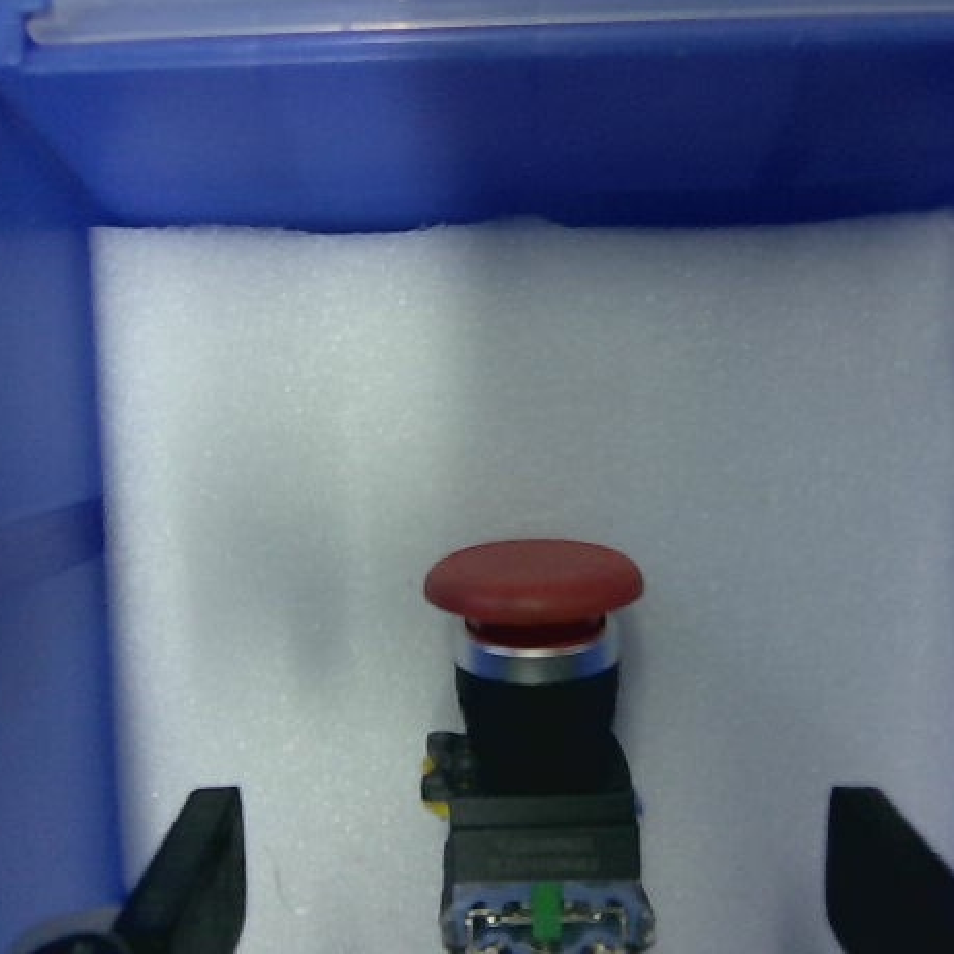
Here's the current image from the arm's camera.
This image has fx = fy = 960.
> how do i move the hand so it points straight at the red button, left/right and up/down
A rough figure will do.
0.01 meters to the left, 0.04 meters up.
